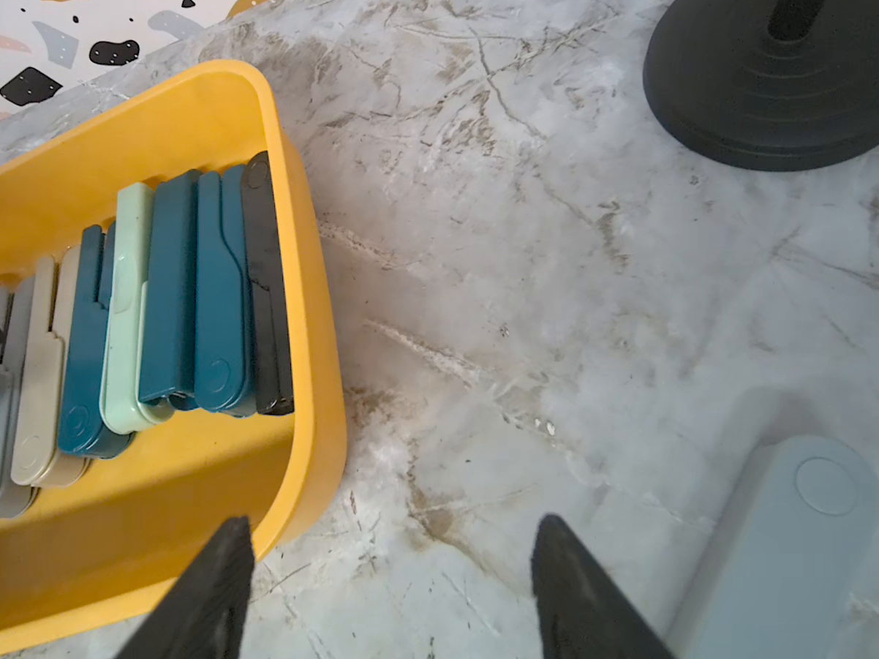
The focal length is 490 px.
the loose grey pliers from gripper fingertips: 14.6 centimeters
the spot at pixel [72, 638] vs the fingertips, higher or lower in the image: lower
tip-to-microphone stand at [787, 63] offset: 17.8 centimeters right, then 6.4 centimeters up, then 17.7 centimeters forward
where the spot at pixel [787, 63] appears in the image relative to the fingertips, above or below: above
